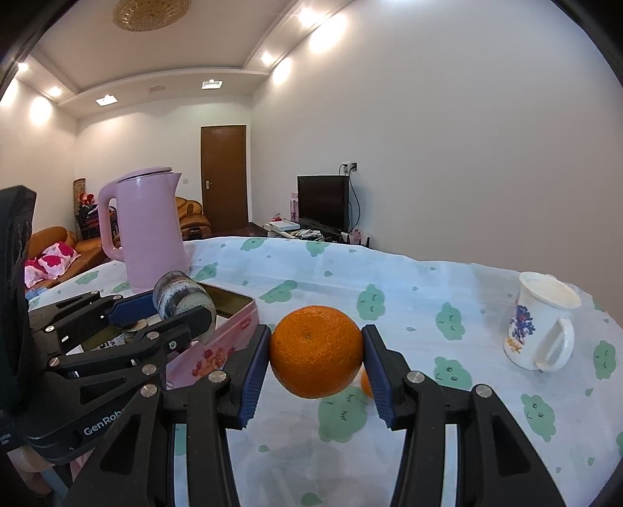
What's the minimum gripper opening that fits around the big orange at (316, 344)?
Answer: 4.3cm.
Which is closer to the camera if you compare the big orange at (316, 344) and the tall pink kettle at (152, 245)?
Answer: The big orange.
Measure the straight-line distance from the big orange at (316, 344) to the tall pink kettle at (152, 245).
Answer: 39.5cm.
